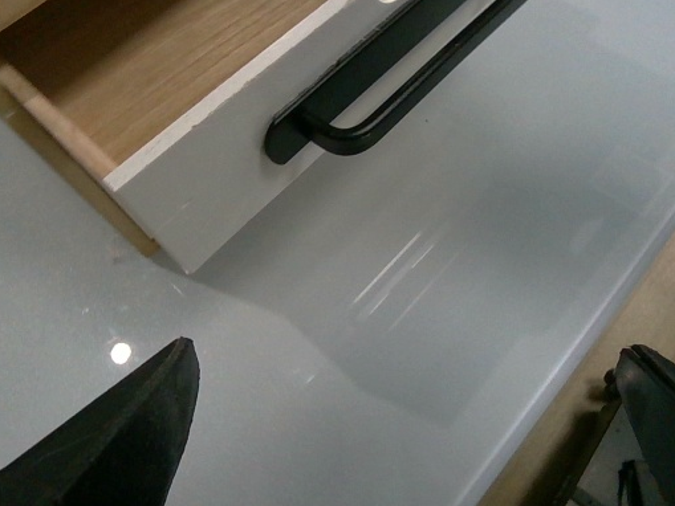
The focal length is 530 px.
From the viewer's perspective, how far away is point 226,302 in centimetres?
38.9

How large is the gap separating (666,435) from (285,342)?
30.2 centimetres

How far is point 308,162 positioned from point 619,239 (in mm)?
253

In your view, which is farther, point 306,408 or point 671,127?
point 671,127

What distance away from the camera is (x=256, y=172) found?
248mm

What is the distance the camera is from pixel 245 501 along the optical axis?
329 millimetres

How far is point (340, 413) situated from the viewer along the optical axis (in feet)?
1.141

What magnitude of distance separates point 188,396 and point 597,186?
0.394 m

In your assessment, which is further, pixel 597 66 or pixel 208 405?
pixel 597 66

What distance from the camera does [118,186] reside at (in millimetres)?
191

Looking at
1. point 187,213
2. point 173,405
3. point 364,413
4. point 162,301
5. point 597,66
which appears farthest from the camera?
point 597,66

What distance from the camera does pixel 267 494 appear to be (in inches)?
12.97

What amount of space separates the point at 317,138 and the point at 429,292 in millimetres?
179

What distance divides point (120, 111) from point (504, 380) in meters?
0.286

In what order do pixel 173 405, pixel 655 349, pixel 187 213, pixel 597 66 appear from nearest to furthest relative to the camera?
pixel 173 405
pixel 187 213
pixel 597 66
pixel 655 349

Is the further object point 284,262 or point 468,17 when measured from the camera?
point 284,262

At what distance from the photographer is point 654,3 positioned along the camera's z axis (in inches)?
19.36

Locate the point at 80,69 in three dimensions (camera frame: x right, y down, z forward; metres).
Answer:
(-0.145, -0.103, 0.300)

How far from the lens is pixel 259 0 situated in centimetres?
32.8

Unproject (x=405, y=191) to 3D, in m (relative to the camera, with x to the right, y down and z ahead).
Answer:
(0.054, -0.049, 0.422)

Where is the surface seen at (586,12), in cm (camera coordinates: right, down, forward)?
(23.9, -23.1, 49.4)

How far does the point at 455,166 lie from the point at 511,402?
7.50 inches

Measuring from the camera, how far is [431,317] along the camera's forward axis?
37.2cm
